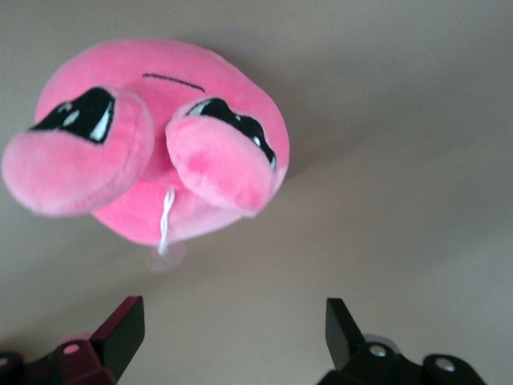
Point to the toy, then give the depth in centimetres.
column 153, row 153, 14.9 cm

